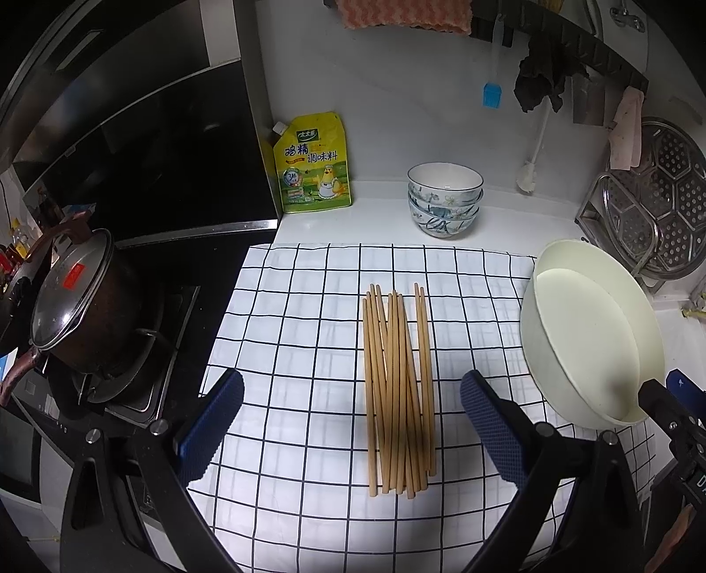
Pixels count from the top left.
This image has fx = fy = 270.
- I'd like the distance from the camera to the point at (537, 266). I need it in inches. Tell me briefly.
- The point at (537, 266) has a depth from the camera of 11.9in.
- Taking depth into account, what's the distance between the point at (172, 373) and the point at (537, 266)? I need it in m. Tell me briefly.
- The point at (172, 373) and the point at (537, 266) sit about 0.512m from each other.
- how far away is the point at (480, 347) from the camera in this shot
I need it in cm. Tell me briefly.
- The depth of the point at (480, 347) is 30.3cm.
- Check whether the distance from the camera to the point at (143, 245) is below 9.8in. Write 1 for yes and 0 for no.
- 0
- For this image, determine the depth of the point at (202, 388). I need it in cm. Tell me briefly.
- The point at (202, 388) sits 27.4cm from the camera.
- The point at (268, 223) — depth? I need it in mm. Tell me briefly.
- The point at (268, 223) has a depth from the camera of 448mm.
